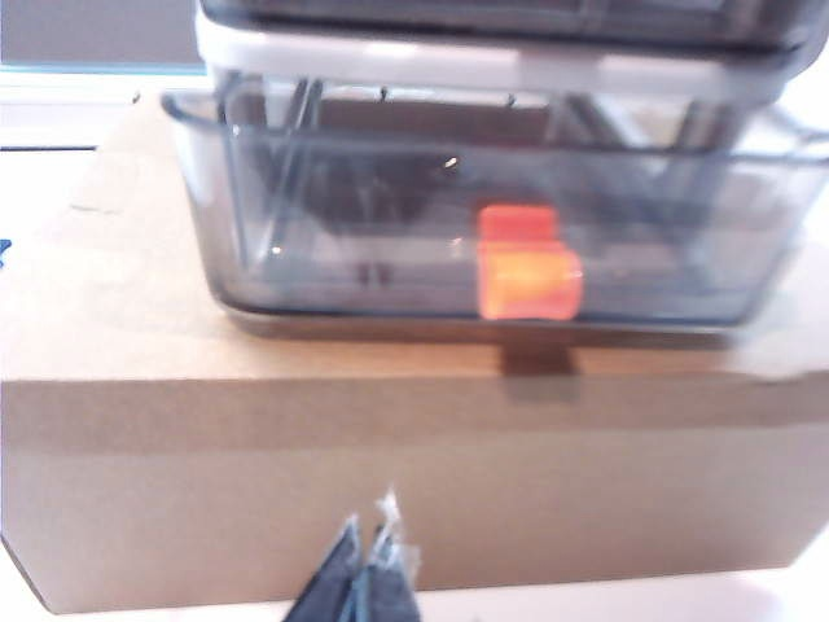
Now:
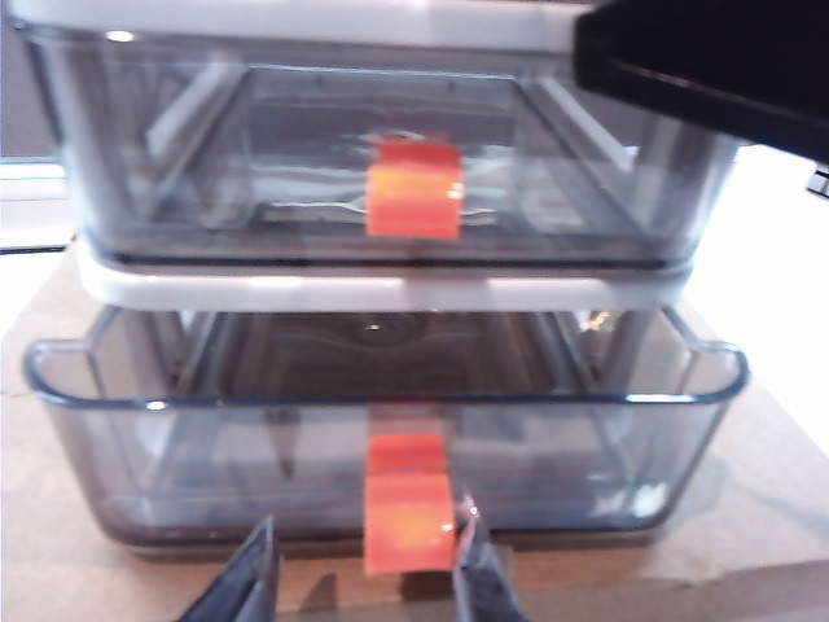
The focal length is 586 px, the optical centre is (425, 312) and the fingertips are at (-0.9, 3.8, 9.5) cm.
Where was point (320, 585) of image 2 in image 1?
[424, 361]
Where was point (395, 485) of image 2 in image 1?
[512, 247]
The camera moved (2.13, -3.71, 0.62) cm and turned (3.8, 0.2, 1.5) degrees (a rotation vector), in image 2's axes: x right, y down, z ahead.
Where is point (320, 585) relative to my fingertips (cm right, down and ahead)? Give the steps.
In image 1: (424, 361)
Lens distortion: small
With the camera's turn undone = (424, 361) rotated by (-3.8, -0.2, -1.5) degrees = (424, 400)
Disparity in y = 400 - 585 = -185 px
Pixels from centre = 400 - 312 = 88 px
Depth = (focal length · move down - pixels from centre · move ahead) / disparity = (586 · (-3.71) - 88 · 0.62) / (-185) = (-2174.06 - 54.56) / (-185) = -2228.62 / (-185) = 12.0 cm
Right of the camera = (x - centre x) · depth / focal length = (320 - 425) · 12.0 / 586 = -2.2 cm
Down from the camera = (y - centre y) · depth / focal length = (585 - 312) · 12.0 / 586 = 5.6 cm
From the fingertips = (right, down, depth) - fingertips = (-2.2, 5.6, 12.0) - (-0.9, 3.8, 9.5) = (-1.3, 1.8, 2.5) cm
Between the fingers? no
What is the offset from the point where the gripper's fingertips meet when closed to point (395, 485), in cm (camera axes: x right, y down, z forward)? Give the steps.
In image 1: (512, 247)
Lens distortion: small
With the camera's turn undone = (512, 247) rotated by (-3.8, -0.2, -1.5) degrees = (508, 284)
Disparity in y = 284 - 485 = -201 px
Pixels from centre = 284 - 312 = -28 px
Depth = (focal length · move down - pixels from centre · move ahead) / disparity = (586 · (-3.71) - (-28) · 0.62) / (-201) = (-2174.06 - (-17.36)) / (-201) = -2156.7 / (-201) = 10.7 cm
Right of the camera = (x - centre x) · depth / focal length = (395 - 425) · 10.7 / 586 = -0.5 cm
Down from the camera = (y - centre y) · depth / focal length = (485 - 312) · 10.7 / 586 = 3.2 cm
From the fingertips = (right, down, depth) - fingertips = (-0.5, 3.2, 10.7) - (-0.9, 3.8, 9.5) = (0.4, -0.6, 1.2) cm
Between the fingers? maybe
